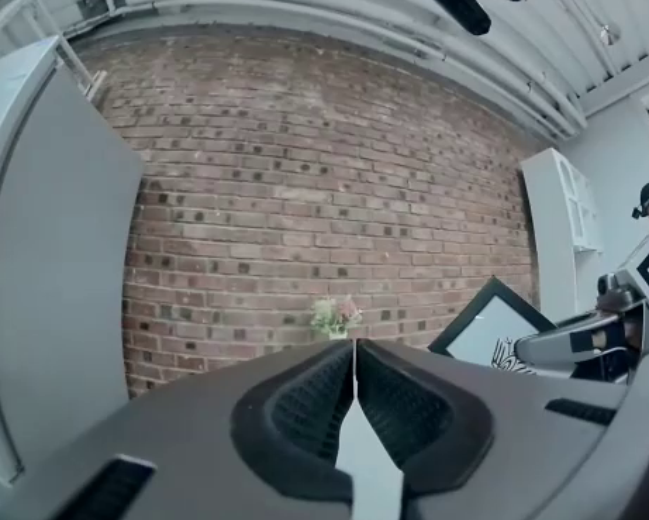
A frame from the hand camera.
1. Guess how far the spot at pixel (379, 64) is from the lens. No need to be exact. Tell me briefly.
102 cm from the camera.
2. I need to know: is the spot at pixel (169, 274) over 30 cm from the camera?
Yes.
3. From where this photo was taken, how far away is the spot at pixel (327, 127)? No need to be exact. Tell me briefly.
Close to 90 cm.
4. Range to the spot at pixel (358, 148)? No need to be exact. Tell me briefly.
About 92 cm from the camera.
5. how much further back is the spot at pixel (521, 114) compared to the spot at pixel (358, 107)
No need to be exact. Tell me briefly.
About 41 cm.
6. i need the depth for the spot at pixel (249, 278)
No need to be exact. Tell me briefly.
Looks like 79 cm.
